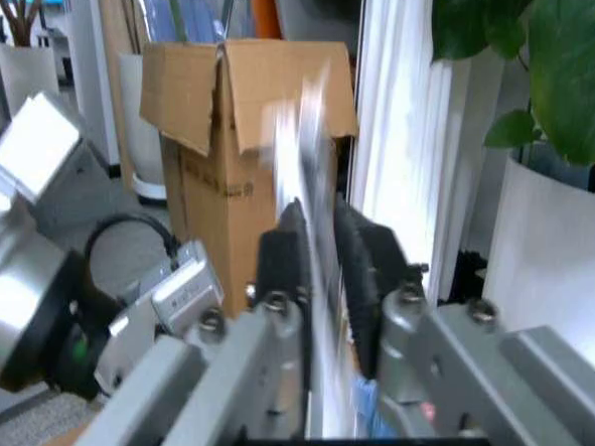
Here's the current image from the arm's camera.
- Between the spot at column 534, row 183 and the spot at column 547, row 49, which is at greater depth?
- The spot at column 534, row 183
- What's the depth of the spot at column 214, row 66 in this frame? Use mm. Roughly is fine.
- About 647 millimeters
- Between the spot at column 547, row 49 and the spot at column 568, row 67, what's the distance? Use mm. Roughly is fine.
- About 26 millimeters
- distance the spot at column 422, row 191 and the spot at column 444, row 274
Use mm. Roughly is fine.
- About 321 millimeters
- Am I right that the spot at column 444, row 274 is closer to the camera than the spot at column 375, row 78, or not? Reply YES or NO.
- NO
